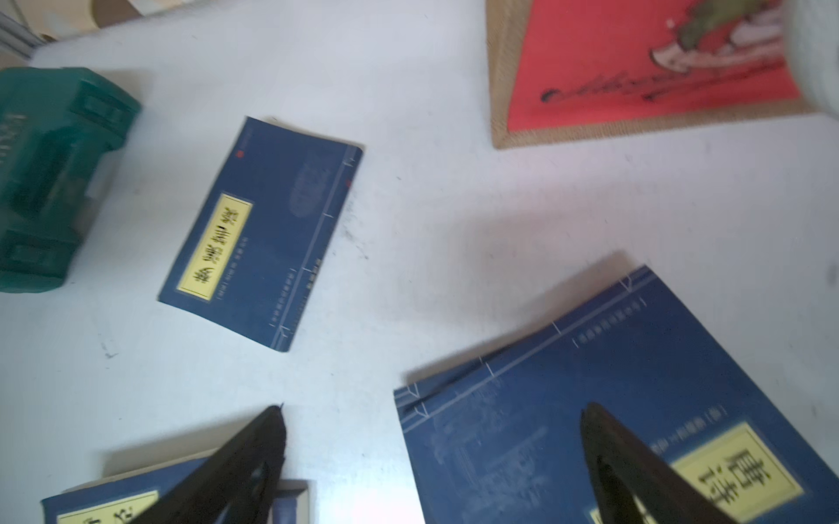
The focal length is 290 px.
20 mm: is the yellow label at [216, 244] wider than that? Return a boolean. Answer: True
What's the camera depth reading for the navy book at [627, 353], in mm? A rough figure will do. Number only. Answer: 174
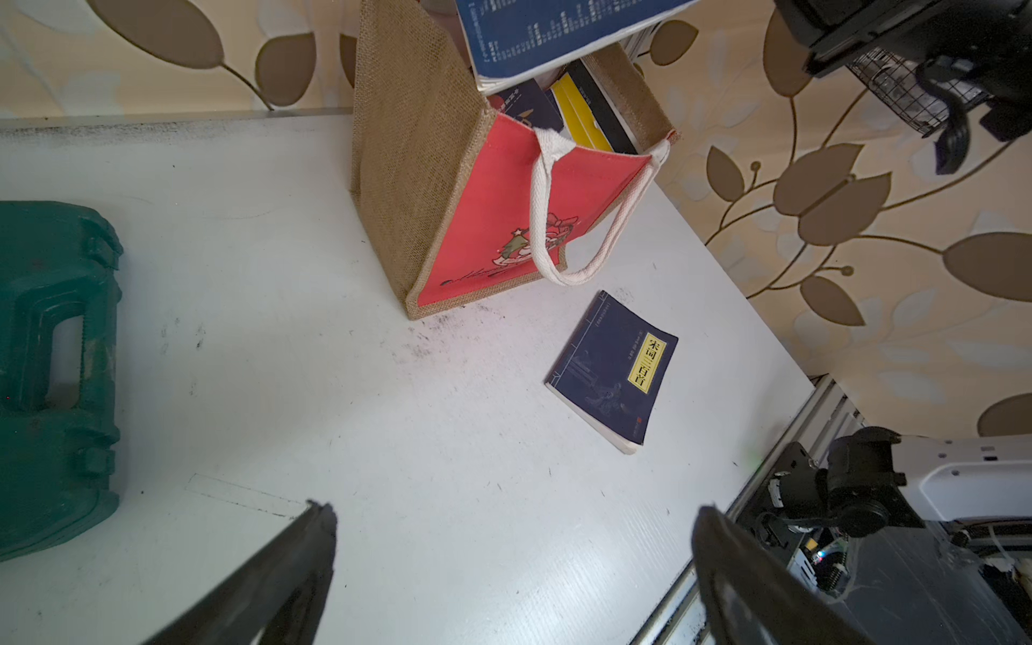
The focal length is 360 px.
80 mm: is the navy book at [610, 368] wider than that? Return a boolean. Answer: True
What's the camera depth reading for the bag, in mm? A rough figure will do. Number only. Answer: 285
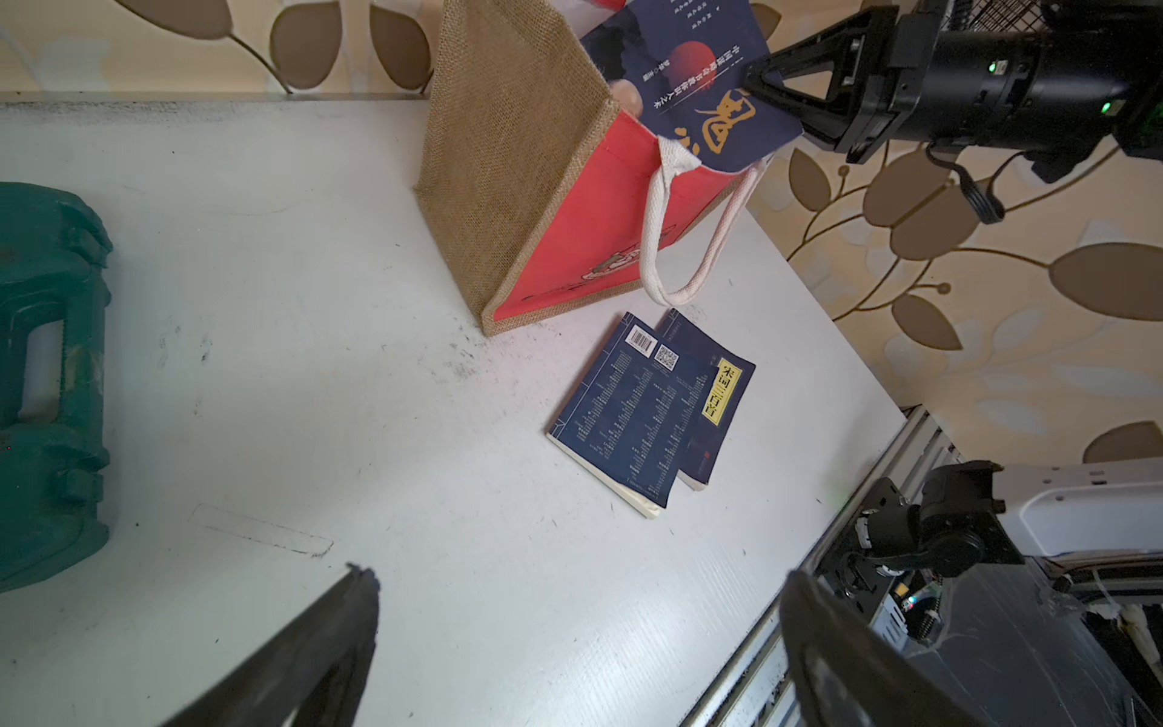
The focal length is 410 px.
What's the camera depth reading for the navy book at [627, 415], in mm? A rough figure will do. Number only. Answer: 422
